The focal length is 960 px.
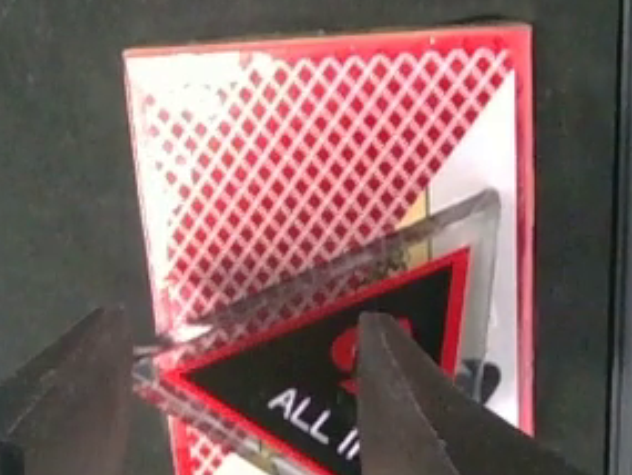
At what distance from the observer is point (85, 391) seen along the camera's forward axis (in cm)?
11.4

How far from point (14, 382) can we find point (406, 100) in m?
0.076

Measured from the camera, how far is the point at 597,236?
0.166 meters

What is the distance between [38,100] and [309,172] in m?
0.051

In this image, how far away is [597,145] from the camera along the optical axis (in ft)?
0.525

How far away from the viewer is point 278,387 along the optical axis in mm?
162

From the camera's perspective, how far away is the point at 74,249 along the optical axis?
177mm

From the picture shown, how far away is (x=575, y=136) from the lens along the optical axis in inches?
6.29

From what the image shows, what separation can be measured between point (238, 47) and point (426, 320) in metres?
0.054

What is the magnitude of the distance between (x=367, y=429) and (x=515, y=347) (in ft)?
0.176

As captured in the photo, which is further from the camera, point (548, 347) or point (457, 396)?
point (548, 347)

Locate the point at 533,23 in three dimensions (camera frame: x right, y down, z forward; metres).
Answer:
(0.035, -0.034, 0.154)

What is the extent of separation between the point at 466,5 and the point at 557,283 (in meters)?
0.050

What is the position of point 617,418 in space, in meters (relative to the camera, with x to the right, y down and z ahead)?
(0.054, 0.033, 0.177)

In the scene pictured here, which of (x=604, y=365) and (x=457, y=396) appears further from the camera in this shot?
(x=604, y=365)

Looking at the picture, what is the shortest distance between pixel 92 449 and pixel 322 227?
0.193ft

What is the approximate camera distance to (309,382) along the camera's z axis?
162mm

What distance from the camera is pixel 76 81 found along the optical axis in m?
0.166

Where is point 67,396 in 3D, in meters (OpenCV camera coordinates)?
(-0.027, 0.017, 0.105)

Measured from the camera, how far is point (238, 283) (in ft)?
0.544
